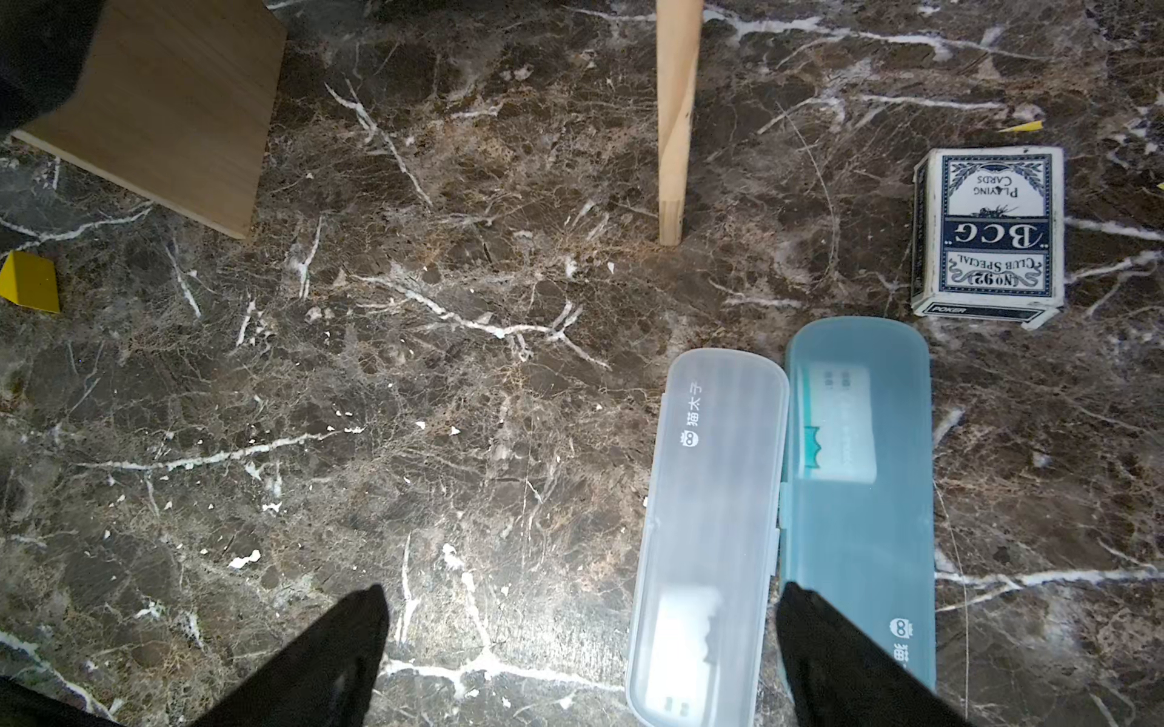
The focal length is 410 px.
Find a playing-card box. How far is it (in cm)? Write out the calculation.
Pixel: (989, 237)
Edge pixels: (987, 148), (987, 318)
Size in pixels = 318 - 148 = 170 px
Physical size ≈ 9.5 cm
Distance from the camera = focal length · physical size / size in pixels = 410 · 9.5 / 170 = 22.9 cm
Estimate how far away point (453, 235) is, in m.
0.33
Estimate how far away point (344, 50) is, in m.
0.38
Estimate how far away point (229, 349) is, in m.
0.36
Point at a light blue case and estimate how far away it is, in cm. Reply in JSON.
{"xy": [862, 465], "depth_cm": 23.8}
